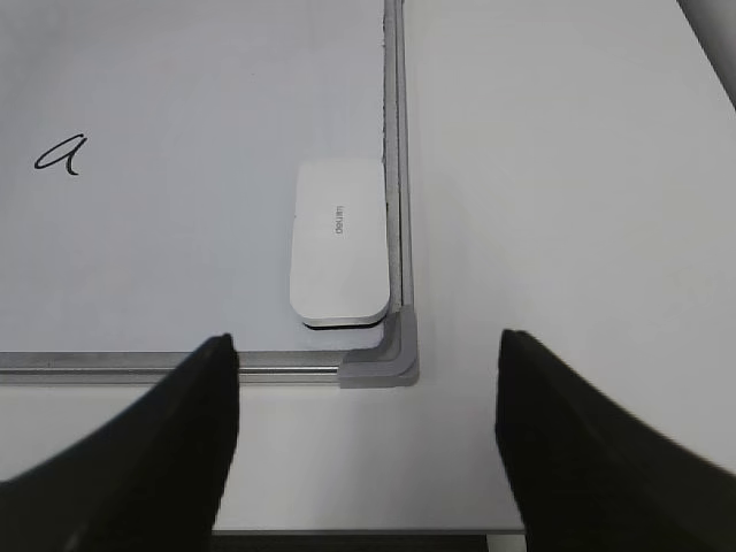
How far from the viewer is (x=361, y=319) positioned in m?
0.334

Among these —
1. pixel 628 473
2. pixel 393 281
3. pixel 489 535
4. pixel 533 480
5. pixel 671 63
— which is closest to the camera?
pixel 628 473

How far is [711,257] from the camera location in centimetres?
37.9

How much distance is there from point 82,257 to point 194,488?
1.156ft

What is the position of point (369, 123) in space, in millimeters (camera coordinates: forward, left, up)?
(459, 1, 107)

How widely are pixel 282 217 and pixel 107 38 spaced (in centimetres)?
28.9

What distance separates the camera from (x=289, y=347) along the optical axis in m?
0.350

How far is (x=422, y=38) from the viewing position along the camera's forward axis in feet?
1.723

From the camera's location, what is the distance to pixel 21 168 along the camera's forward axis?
449 millimetres

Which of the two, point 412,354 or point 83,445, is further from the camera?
point 412,354

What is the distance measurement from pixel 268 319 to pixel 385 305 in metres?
0.080

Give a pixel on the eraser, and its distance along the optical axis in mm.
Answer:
[339,242], 373 mm

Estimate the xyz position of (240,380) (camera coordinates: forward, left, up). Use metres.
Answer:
(0.344, 0.079, -0.076)

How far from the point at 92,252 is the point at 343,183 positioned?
0.600 ft

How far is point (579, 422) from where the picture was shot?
0.084 meters

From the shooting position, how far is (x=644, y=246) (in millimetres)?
387

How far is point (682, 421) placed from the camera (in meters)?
0.320

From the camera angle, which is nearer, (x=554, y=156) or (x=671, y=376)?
(x=671, y=376)
